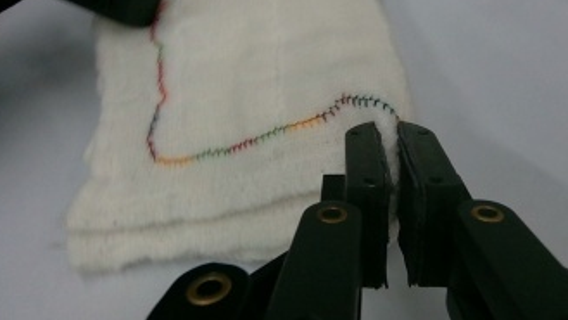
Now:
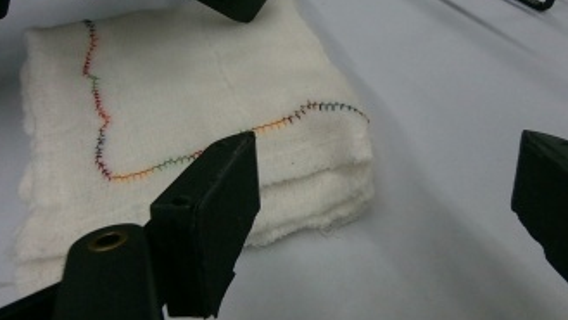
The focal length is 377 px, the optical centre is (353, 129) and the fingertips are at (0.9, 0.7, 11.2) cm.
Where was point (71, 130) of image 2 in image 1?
[132, 101]
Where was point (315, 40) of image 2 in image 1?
[381, 25]
